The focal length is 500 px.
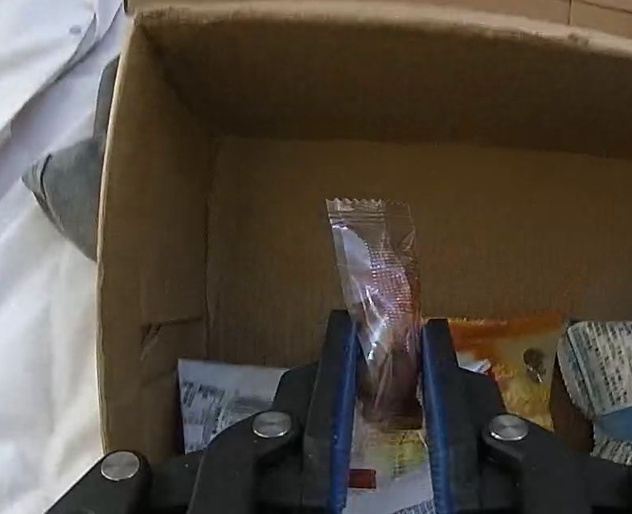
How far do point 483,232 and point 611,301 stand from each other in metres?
0.076

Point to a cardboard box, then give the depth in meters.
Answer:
(158, 190), 0.145 meters

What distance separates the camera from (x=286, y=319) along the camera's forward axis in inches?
8.25

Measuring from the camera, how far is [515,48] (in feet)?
0.395

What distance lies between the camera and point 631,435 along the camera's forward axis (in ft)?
0.518

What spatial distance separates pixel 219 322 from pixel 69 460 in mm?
109

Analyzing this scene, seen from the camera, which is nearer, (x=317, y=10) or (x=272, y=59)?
(x=317, y=10)

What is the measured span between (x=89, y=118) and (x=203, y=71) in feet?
0.616

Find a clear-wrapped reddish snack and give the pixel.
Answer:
[374,279]

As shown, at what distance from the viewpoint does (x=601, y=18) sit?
0.259 meters

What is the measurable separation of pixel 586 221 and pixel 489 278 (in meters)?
0.058

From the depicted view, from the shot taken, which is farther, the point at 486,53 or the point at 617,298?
the point at 617,298

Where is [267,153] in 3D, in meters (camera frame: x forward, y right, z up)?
(0.214, -0.022, 0.045)

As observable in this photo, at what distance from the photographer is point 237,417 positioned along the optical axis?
15.0 cm

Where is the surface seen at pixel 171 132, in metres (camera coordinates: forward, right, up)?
(0.153, -0.048, 0.039)

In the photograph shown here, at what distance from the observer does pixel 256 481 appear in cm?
7.2

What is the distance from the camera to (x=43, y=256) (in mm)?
249

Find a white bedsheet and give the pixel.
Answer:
[6,141]

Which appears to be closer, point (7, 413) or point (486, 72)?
point (486, 72)

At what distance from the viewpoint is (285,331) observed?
209 mm
